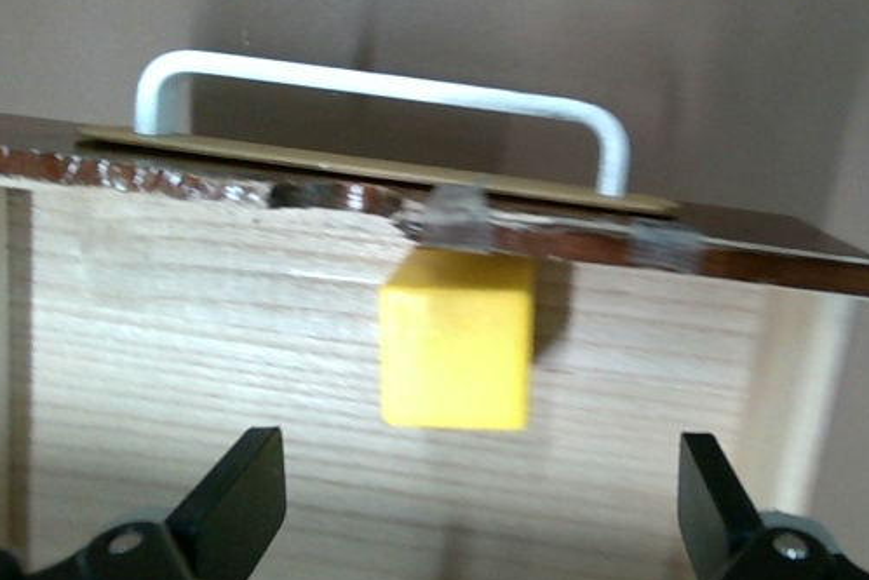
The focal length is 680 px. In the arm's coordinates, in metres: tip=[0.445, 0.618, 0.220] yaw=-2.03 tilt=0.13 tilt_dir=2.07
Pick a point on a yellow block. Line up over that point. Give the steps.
Yellow block: pixel (457, 359)
Where the gripper would land: (509, 348)
Error right in the picture ≈ -0.017 m
Error up in the picture ≈ -0.004 m
Picture right, in the arm's axes = (cos(yaw), sin(yaw)) = (cos(-2.03), sin(-2.03)) = (-0.443, -0.896)
Picture up, in the arm's axes = (-sin(yaw), cos(yaw)) = (0.896, -0.443)
Move = error right × picture right + error up × picture up = -0.017 × (-0.443, -0.896) + (-0.004) × (0.896, -0.443) = (0.004, 0.017) m
Target = tip + move = (0.445, 0.618) + (0.004, 0.017) = (0.449, 0.635) m
Length of the move = √(0.004² + 0.017²) = 0.017 m
Already lined up (within 0.02 m)? 0.017 < 0.02, so yes
